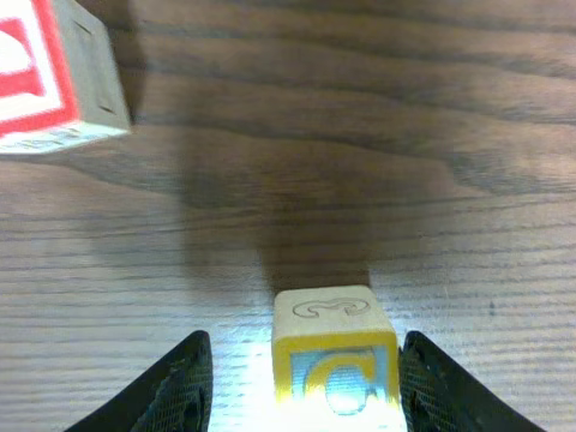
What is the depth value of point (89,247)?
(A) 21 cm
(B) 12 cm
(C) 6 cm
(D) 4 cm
(B)
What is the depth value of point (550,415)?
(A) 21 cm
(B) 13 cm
(B)
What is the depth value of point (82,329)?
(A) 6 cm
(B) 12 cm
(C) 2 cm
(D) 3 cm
(B)
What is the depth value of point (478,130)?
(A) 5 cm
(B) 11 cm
(B)
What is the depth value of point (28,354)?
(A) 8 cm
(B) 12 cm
(B)
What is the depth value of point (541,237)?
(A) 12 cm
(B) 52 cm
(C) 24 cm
(A)
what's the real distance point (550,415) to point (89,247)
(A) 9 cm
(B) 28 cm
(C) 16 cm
(C)
